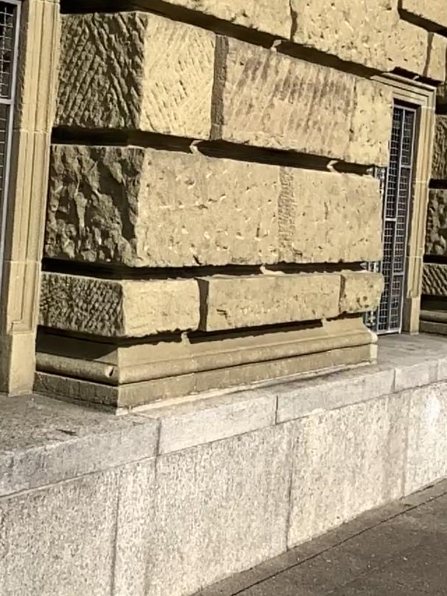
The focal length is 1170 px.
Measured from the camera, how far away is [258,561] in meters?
5.01

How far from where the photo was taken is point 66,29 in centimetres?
435

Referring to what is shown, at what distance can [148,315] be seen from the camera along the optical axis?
180 inches

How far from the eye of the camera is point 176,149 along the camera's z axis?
15.1 ft

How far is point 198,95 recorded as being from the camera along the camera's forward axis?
4638 mm

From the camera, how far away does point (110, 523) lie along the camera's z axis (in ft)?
13.8

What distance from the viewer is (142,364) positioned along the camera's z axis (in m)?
4.59

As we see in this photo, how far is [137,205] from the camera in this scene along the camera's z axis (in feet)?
14.7
